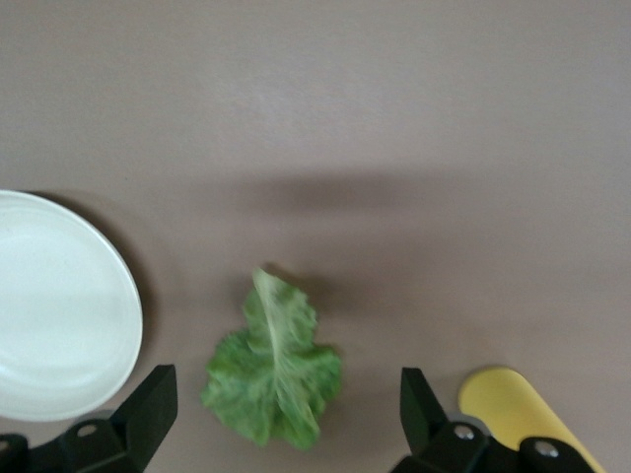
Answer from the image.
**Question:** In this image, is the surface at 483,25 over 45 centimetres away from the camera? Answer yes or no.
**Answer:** no

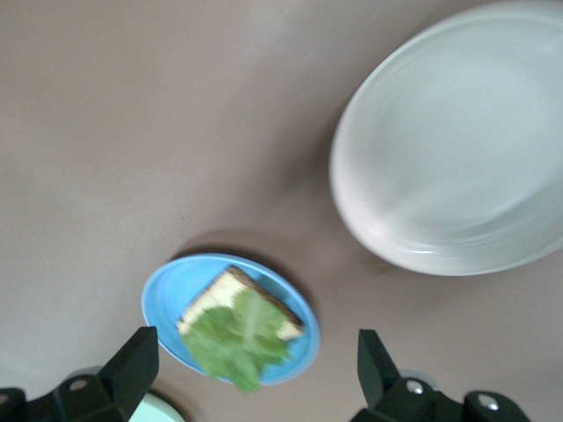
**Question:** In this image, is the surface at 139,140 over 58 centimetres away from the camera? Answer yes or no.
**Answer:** no

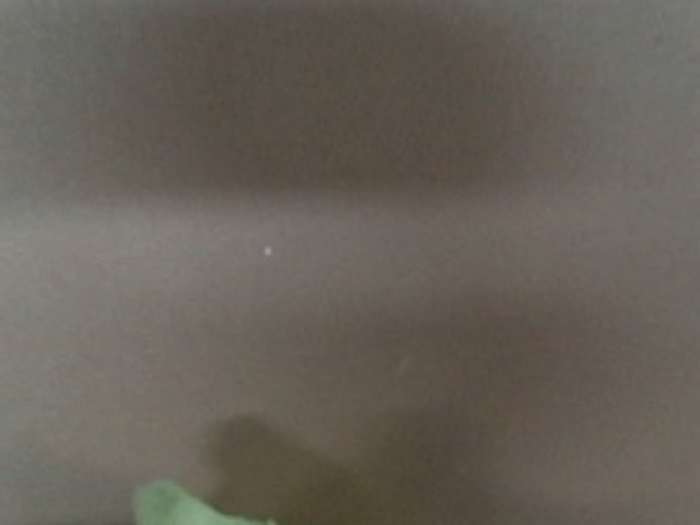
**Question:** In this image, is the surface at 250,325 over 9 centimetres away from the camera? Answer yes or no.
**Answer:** yes

